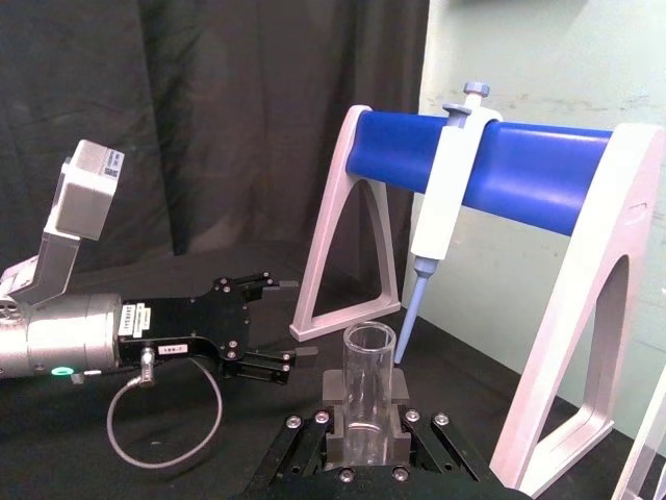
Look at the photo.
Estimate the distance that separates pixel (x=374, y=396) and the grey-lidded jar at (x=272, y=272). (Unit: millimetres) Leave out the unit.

not visible

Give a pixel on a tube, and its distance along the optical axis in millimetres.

(x=369, y=380), 139 millimetres

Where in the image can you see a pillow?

not in view

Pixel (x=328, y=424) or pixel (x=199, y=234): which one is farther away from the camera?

pixel (x=199, y=234)

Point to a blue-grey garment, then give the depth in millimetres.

not in the image

